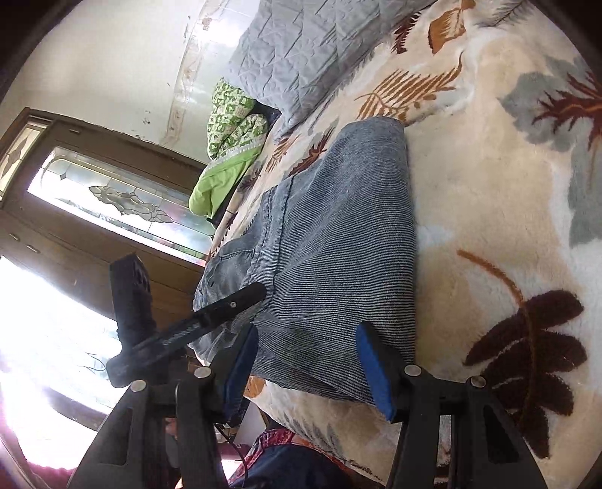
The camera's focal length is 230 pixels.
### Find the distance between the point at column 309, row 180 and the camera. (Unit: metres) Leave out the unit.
0.202

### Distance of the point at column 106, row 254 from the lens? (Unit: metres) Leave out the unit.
0.837

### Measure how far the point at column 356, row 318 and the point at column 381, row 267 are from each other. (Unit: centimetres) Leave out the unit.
3.0

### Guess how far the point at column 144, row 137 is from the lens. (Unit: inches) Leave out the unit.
39.9

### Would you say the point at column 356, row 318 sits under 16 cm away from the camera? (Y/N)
Y

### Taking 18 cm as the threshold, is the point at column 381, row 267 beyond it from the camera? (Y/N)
N

